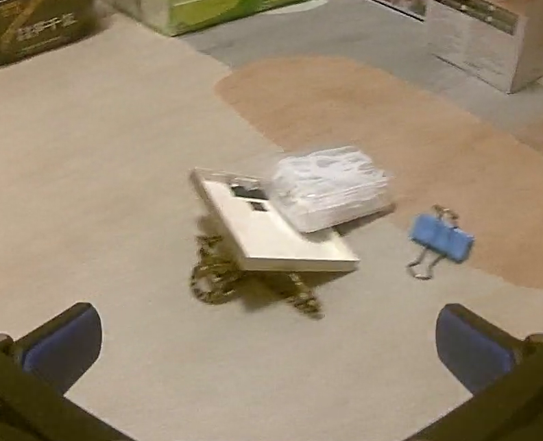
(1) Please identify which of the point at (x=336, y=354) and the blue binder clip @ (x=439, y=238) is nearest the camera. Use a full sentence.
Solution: Of the two, the point at (x=336, y=354) and the blue binder clip @ (x=439, y=238), the one nearest the camera is the point at (x=336, y=354).
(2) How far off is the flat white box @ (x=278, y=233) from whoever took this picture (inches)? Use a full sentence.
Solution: The flat white box @ (x=278, y=233) lies at roughly 12.6 inches from the camera.
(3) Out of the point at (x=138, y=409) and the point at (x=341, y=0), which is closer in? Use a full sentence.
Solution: Between the point at (x=138, y=409) and the point at (x=341, y=0), the one that comes first in depth is the point at (x=138, y=409).
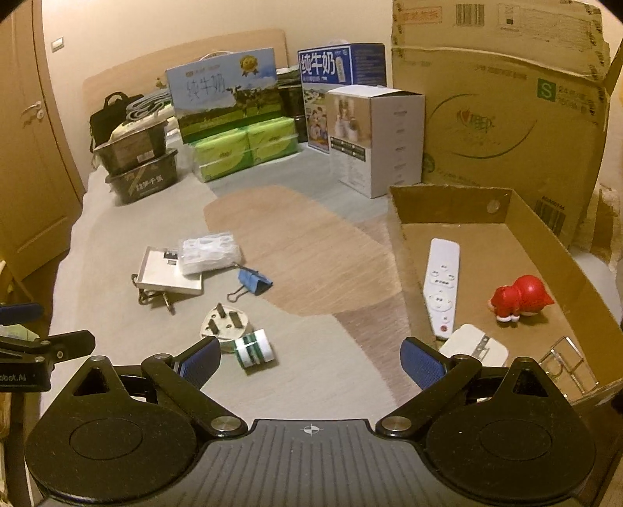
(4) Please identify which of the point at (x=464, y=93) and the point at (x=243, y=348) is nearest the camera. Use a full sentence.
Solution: Of the two, the point at (x=464, y=93) and the point at (x=243, y=348), the one nearest the camera is the point at (x=243, y=348).
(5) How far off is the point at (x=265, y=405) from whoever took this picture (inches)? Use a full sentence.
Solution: The point at (x=265, y=405) lies at roughly 9.3 inches from the camera.
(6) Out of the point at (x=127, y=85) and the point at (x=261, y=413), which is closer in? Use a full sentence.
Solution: Between the point at (x=127, y=85) and the point at (x=261, y=413), the one that comes first in depth is the point at (x=261, y=413).
